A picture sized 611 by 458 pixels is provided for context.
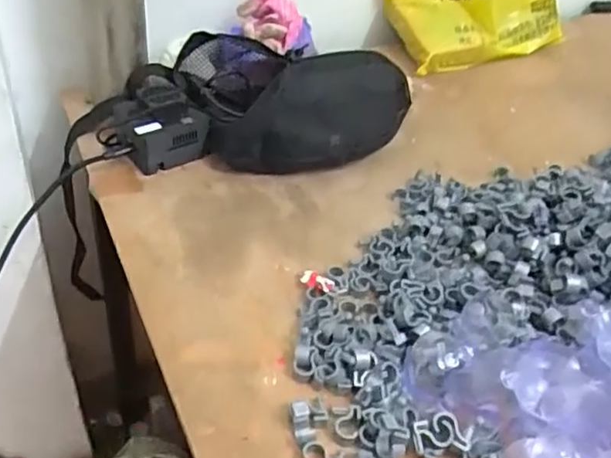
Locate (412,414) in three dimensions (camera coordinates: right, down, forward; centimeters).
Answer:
(6.6, 11.6, 39.5)

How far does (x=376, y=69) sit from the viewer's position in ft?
2.23

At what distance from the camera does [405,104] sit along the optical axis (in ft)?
2.33

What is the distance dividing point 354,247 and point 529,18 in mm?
534

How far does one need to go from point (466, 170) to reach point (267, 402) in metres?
0.37

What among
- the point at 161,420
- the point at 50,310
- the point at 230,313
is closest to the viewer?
the point at 230,313

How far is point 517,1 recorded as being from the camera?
86.5 centimetres

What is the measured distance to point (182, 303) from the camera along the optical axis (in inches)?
18.83

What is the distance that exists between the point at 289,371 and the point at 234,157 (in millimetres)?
255

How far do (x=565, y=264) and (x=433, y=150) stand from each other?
0.22 m

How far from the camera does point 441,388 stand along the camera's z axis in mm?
424

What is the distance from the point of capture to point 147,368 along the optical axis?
1.08 metres

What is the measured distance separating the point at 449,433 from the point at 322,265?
0.572ft

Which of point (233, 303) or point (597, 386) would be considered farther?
point (233, 303)

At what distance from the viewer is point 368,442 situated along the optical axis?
1.281ft

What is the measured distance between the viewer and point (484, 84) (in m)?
0.82

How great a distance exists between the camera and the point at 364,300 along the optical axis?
1.603 ft

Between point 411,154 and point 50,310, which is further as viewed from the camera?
point 50,310

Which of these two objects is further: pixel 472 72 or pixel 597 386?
pixel 472 72

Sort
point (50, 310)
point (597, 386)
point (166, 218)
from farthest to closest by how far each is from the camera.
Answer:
point (50, 310)
point (166, 218)
point (597, 386)

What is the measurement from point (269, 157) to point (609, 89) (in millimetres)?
509

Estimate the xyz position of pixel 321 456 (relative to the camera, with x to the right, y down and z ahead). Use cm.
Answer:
(0.9, 14.0, 38.3)

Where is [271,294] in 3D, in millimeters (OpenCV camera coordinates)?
(-28, 53, 493)
